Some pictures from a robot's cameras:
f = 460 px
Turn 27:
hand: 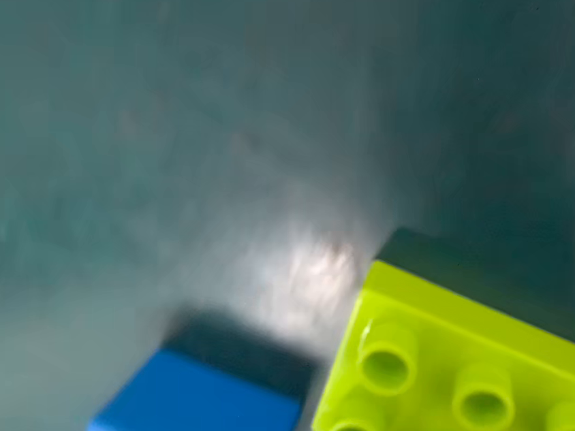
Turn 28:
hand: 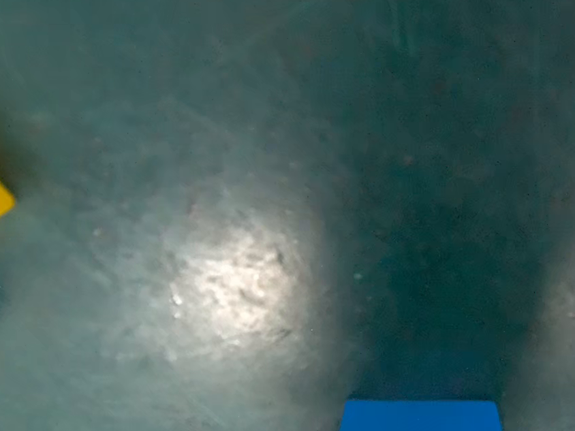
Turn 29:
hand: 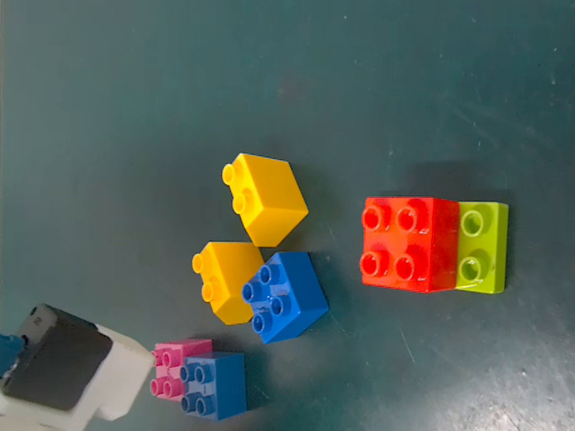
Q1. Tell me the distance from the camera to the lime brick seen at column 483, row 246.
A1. 0.160 m from the camera.

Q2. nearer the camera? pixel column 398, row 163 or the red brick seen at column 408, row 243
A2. The red brick seen at column 408, row 243 is nearer.

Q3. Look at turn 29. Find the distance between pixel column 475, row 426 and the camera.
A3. It's 0.164 m away.

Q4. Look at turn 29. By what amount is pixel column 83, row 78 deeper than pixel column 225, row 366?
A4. The gap is 0.193 m.

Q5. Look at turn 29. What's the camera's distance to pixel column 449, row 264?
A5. Looks like 0.165 m.

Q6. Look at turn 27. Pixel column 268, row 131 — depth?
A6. I'd say 0.076 m.

